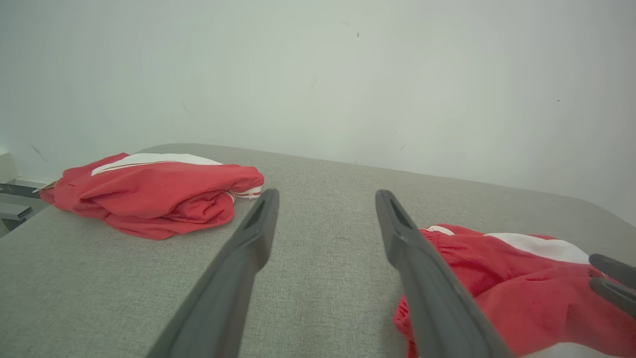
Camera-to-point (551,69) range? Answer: 22.9 inches
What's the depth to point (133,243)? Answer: 9.5 inches
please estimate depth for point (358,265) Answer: 9.8 inches
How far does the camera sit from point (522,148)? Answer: 26.6 inches
